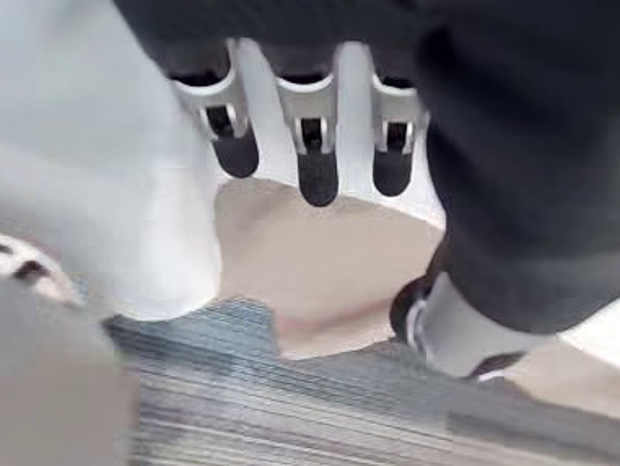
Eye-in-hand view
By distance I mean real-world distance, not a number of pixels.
If I drew a straight line from the spot at pixel (329, 386) to the spot at pixel (363, 447), how long would it be? Roughly is fine.
85 millimetres

Now find how far the spot at pixel (282, 49) is from the spot at pixel (539, 318). Roughly is fine.
68 millimetres

Let me know the depth of the spot at pixel (360, 240). Roughly is fine.
220 millimetres

